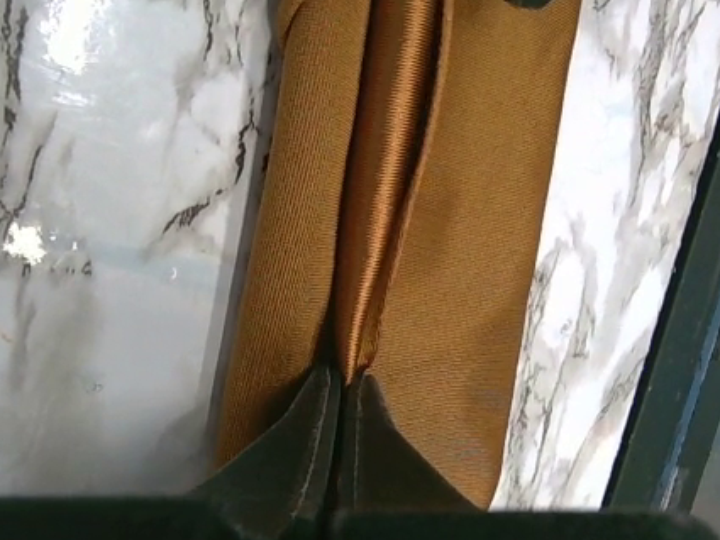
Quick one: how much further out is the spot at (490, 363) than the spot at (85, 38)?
I'd say 2.9 inches.
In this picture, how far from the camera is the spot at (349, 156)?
5.4 inches.
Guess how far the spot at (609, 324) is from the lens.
Looks like 10.2 inches.
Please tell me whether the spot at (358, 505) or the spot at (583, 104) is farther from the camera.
The spot at (583, 104), by depth.
